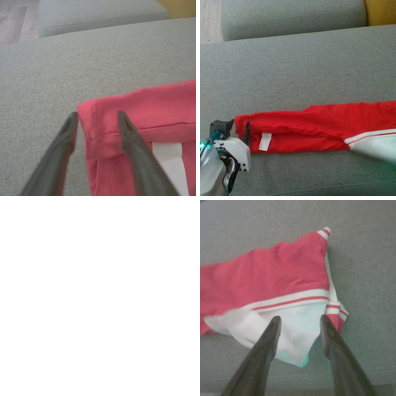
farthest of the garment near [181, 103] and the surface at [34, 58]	the surface at [34, 58]
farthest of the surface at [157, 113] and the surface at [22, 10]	the surface at [22, 10]
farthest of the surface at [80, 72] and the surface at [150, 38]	the surface at [150, 38]
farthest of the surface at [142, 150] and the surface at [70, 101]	the surface at [70, 101]
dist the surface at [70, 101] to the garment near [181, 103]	5.0 inches
